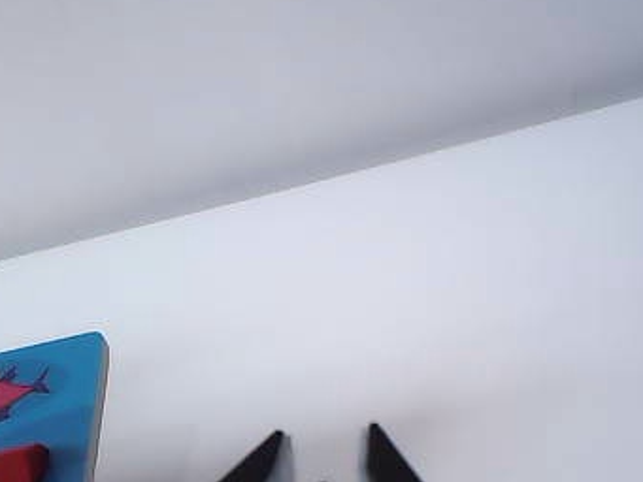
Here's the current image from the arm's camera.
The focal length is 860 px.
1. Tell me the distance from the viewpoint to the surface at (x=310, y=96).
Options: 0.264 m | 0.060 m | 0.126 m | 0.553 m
0.553 m
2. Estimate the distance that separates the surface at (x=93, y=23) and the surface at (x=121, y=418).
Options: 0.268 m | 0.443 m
0.268 m
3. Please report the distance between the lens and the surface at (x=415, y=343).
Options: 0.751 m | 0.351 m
0.351 m
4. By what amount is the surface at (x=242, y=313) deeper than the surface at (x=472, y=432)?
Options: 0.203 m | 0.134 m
0.134 m
